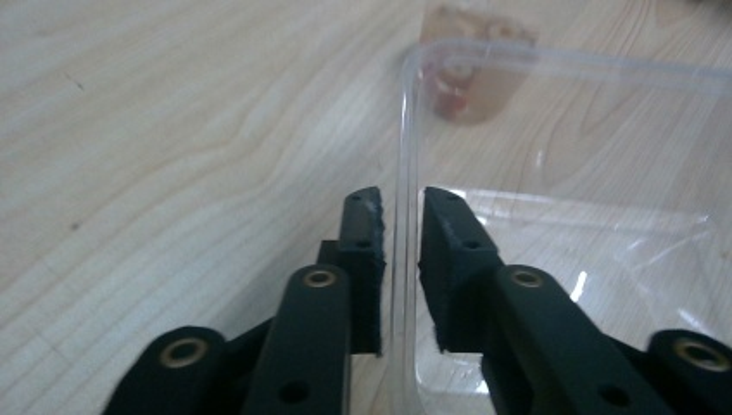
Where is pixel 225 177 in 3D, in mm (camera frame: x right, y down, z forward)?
(-58, -12, 155)

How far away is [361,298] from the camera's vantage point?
81 millimetres

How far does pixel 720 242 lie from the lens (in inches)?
6.41

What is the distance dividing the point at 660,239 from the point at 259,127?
0.182 metres

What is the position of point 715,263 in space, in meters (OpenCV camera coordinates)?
(0.150, 0.024, 0.158)

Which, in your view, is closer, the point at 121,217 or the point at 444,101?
the point at 121,217

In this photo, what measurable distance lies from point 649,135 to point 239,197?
0.650 feet

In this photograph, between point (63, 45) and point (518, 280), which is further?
point (63, 45)

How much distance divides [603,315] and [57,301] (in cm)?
20.2

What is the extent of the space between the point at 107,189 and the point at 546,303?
0.160m

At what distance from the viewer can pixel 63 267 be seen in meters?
0.135

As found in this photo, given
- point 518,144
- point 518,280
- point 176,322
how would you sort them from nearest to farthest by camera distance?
point 518,280 < point 176,322 < point 518,144

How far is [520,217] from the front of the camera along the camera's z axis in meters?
0.160

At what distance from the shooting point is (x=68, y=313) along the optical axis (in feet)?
0.423

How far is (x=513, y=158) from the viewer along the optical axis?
0.563 ft

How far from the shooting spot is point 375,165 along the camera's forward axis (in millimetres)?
164

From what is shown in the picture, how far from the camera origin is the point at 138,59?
6.96 inches

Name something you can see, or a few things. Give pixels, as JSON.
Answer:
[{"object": "clear container", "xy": [589, 173]}, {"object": "small cup", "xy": [470, 82]}]
